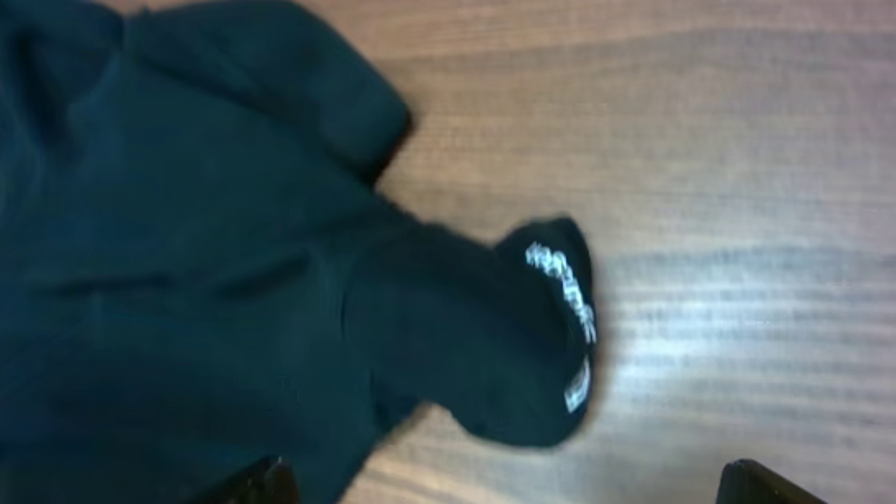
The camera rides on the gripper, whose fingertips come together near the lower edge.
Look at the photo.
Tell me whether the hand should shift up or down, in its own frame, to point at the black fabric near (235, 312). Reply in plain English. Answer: In the gripper's frame, the vertical direction toward the black fabric near (235, 312) is down.
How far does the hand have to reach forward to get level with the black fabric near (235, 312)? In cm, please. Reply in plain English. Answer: Depth-wise, along the approach, the black fabric lies in front of the fingers by 18.3 centimeters.
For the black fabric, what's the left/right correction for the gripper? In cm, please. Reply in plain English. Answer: Taken left-right from the claw, the black fabric is located 14.7 centimeters left.
